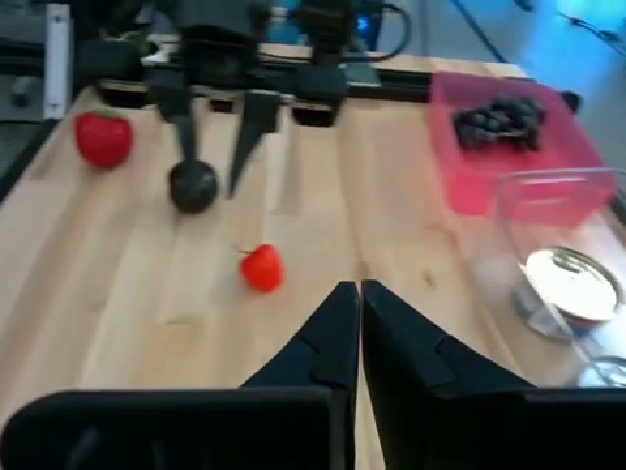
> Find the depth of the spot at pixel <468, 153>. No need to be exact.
about 0.59 metres
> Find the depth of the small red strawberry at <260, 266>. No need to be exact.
about 0.39 metres
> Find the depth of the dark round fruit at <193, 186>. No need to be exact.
about 0.44 metres
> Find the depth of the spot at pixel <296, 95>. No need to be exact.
about 0.31 metres
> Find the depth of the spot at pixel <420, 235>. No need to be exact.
about 0.47 metres
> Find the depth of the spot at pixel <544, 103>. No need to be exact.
about 0.62 metres
